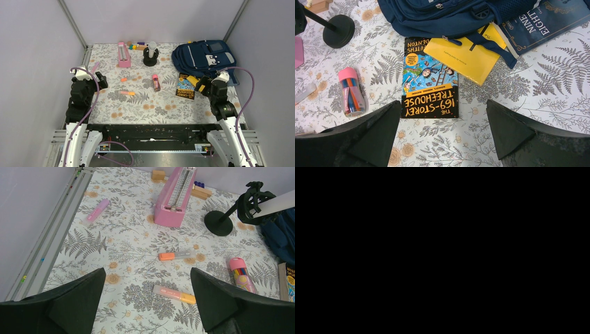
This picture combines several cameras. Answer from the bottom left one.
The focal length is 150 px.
Compared with the jaws, is the yellow-orange highlighter at (174, 293) on the left or the right?
right
Could you work out how far sideways the hand has to go to line up with the orange highlighter at (175, 255) in centimetres?
right by 8.6
how far forward must the claw go to be level with the orange highlighter at (175, 255)
I need it in centimetres.
20.3
How far away along the pointing direction is the yellow-orange highlighter at (174, 293) from the gripper fingertips in centimetres?
9.1
